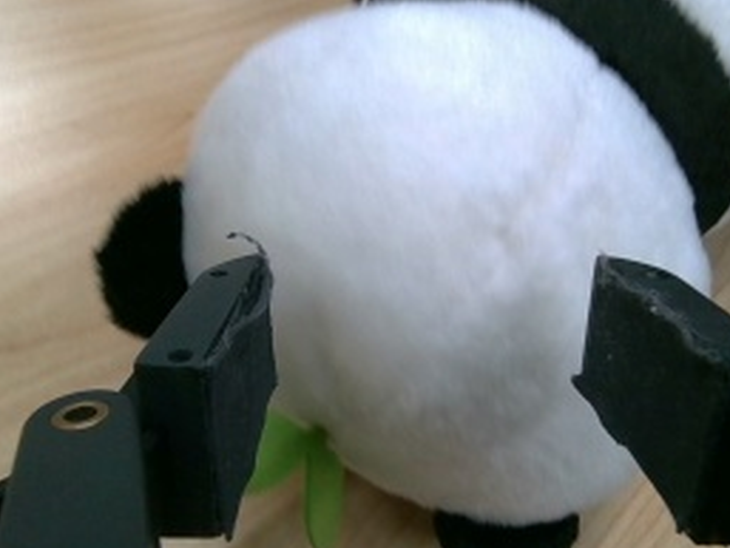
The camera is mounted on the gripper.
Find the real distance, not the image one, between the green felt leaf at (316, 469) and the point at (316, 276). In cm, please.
5.9

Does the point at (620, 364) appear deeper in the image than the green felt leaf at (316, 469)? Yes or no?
No.

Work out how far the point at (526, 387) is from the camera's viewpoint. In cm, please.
13.2

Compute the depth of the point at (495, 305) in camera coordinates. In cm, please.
12.6

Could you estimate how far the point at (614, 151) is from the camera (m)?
0.136

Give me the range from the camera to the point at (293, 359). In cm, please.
14.4

